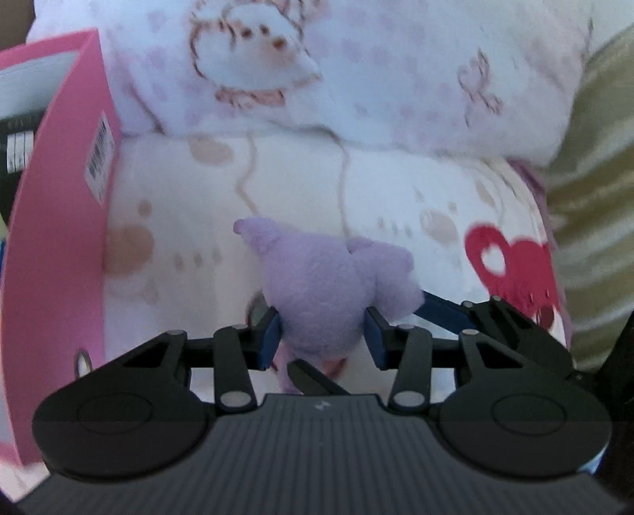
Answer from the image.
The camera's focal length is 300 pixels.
### Does the fluffy purple plush toy located at <329, 285> lie farther from the camera than the surface at <289, 199>?
nope

### Is the cream paw-print blanket located at <178, 190> less than 9 cm away from where the picture was taken?
nope

### I want to know how far the white bunny-print pillow located at <357, 79> is from the camera. Reply in plain English.
20.6 cm from the camera.

### depth from camera for the surface at <489, 46>
Reply in plain English.
The camera is 19.8 cm from the surface at <489, 46>.

### Find the distance between the surface at <508, 69> and the camera. Reply in plain English.
Roughly 21.6 cm.

### Give the range difference of the surface at <443, 332> relative to the surface at <72, 327>. Reply in plain English.
12.1 cm behind.

### Please compare the surface at <155, 102> and the surface at <391, 115> and say which is nearer to the camera. Reply in plain English.
The surface at <155, 102> sits closer.

### Distance, the fluffy purple plush toy located at <329, 285> to the cream paw-print blanket located at <178, 190>? Reply in plain English.
roughly 12.9 cm

